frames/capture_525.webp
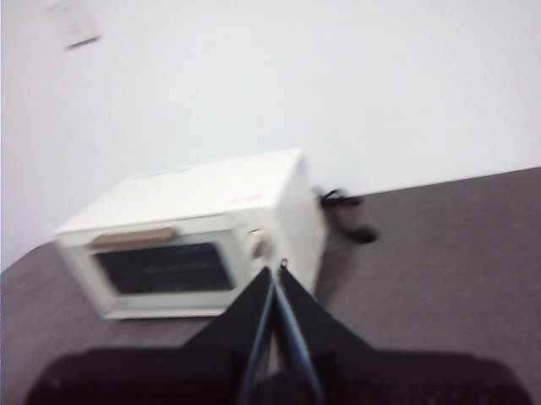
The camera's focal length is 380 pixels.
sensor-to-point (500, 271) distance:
55.5 centimeters
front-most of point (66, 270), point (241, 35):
point (241, 35)
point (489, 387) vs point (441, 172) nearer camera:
point (489, 387)
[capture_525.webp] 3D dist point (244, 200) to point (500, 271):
38.5 centimeters
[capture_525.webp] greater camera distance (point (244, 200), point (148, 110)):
point (148, 110)
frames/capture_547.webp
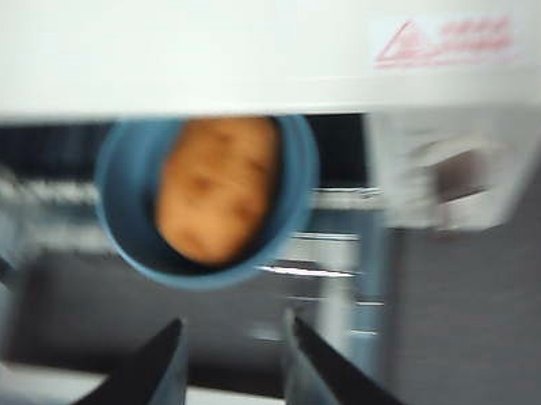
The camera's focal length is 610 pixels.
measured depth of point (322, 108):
24.7 centimeters
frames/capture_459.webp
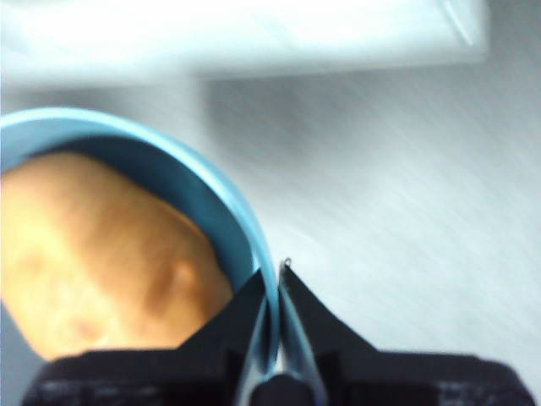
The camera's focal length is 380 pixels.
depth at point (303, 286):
11.3 centimeters
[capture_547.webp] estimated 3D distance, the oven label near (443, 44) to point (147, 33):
12.5 centimeters
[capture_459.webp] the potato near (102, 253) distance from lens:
12.7 centimeters
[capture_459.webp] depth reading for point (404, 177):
22.0 centimeters
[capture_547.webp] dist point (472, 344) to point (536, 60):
22.3 centimeters
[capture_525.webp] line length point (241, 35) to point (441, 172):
51.4 centimeters
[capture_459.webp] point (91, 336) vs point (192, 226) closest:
point (91, 336)
